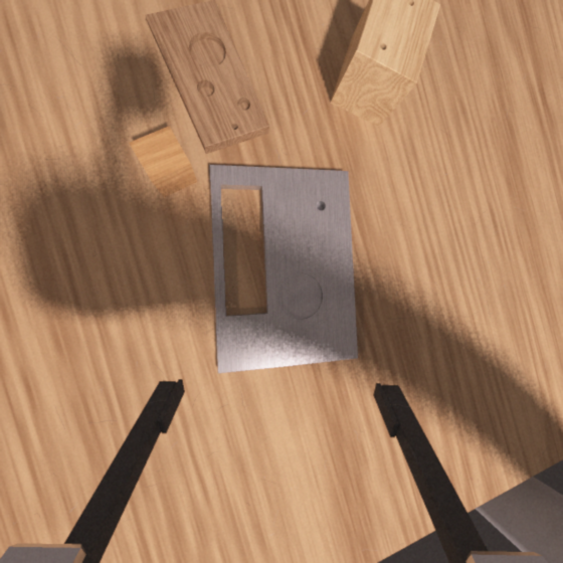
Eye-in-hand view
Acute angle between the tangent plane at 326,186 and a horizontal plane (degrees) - 0°
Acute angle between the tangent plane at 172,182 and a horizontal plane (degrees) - 90°
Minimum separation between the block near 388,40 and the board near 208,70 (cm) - 6.7 cm
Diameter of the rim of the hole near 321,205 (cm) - 0.8 cm
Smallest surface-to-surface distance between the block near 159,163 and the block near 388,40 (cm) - 14.2 cm
